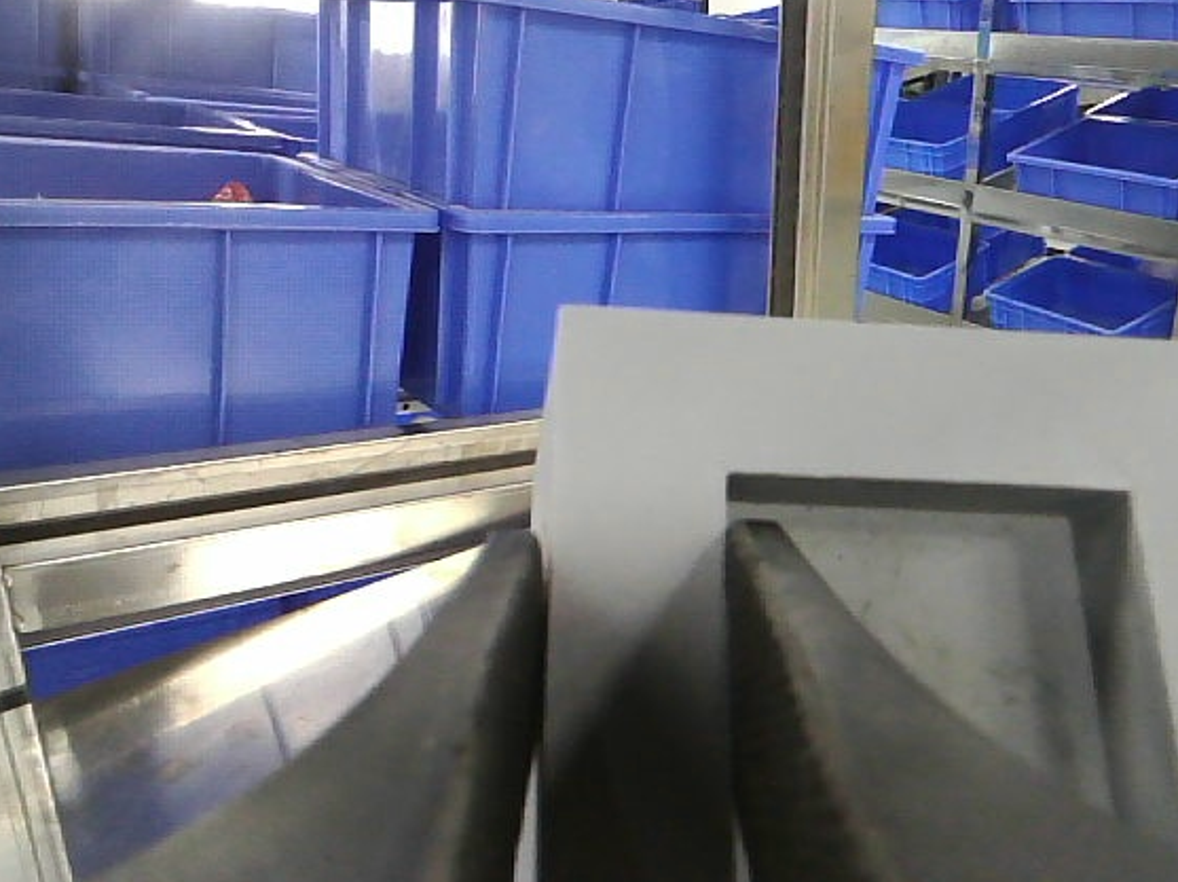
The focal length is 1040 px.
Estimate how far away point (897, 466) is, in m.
0.136
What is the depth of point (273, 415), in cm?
71.7
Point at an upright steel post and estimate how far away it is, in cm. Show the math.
Position in the image: (825, 85)
Endpoints: (779, 92), (868, 96)
Size in the image = √((868 - 779)² + (96 - 92)²) = 89 px
Actual size ≈ 6.8 cm
Depth = focal length × actual size / size in the image = 1040 × 6.8 / 89 = 79.5 cm
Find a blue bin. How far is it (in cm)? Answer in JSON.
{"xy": [195, 326], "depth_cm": 67.0}
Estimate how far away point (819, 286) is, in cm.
84.6
